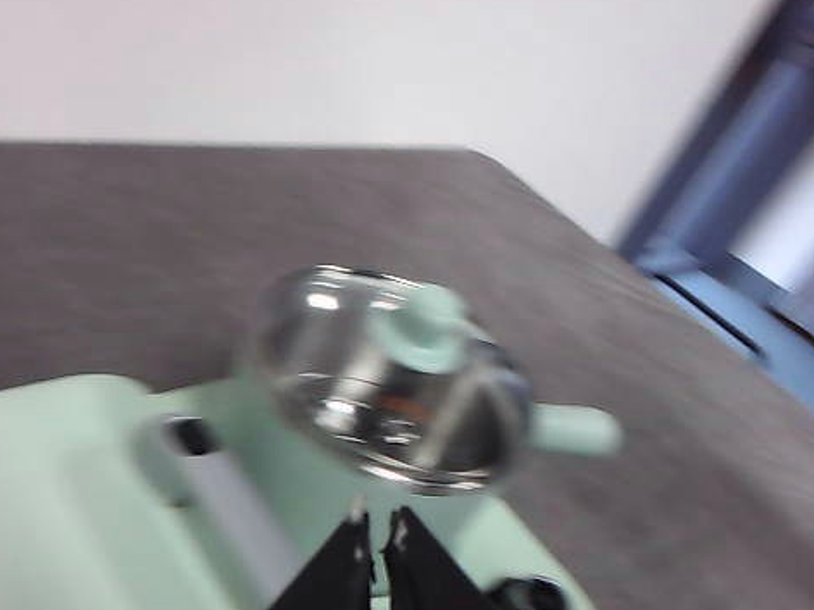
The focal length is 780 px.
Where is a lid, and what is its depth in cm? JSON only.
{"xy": [376, 362], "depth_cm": 38.9}
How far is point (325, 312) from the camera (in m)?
0.435
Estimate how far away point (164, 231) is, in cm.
68.5
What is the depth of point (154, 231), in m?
0.679
